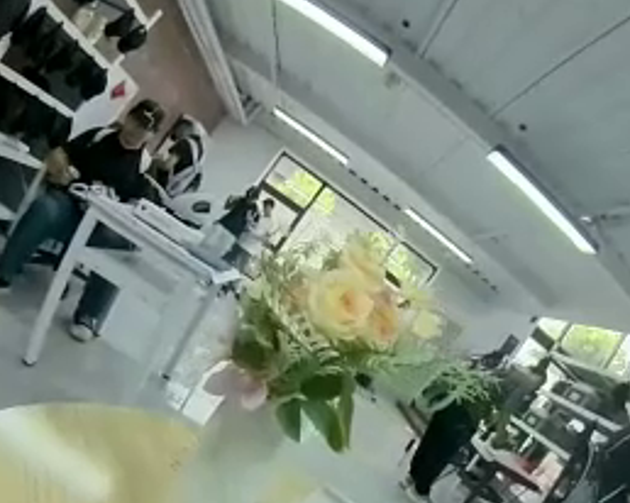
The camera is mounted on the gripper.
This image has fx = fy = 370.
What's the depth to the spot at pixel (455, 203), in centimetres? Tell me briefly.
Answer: Approximately 463 cm.
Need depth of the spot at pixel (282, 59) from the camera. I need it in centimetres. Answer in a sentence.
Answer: It's 449 cm away.
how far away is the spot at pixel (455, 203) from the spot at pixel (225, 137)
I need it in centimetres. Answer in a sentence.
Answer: My estimate is 331 cm.
